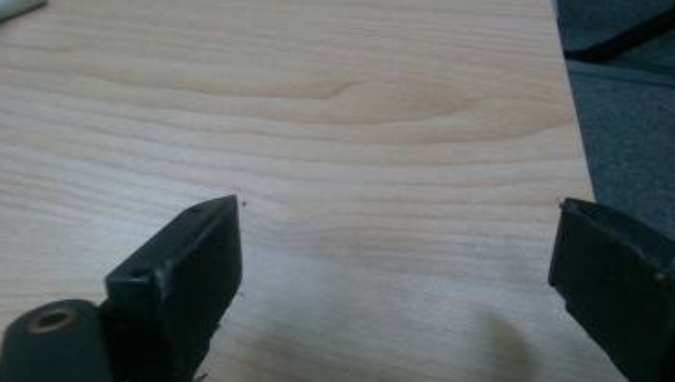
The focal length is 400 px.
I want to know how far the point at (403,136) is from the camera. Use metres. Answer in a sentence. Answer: The z-distance from the camera to the point at (403,136) is 0.16 metres.
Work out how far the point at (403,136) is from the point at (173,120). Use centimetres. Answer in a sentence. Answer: The segment joining the point at (403,136) and the point at (173,120) has a length of 9 centimetres.
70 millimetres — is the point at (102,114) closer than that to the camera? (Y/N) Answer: N
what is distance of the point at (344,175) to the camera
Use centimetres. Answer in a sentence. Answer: The estimated depth of the point at (344,175) from the camera is 14 centimetres.
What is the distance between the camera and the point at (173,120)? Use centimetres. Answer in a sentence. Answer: From the lens, the point at (173,120) is about 16 centimetres away.
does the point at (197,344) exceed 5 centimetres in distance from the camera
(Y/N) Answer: Y
